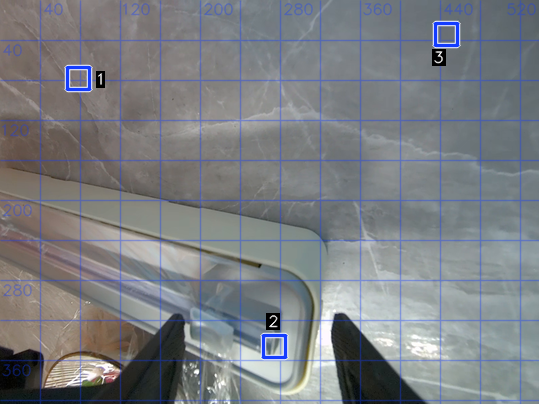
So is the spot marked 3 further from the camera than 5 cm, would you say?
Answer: Yes
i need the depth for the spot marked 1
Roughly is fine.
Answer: 19 cm
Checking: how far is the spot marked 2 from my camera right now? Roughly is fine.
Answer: 9 cm
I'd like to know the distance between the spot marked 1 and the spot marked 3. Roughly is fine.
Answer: 27 cm
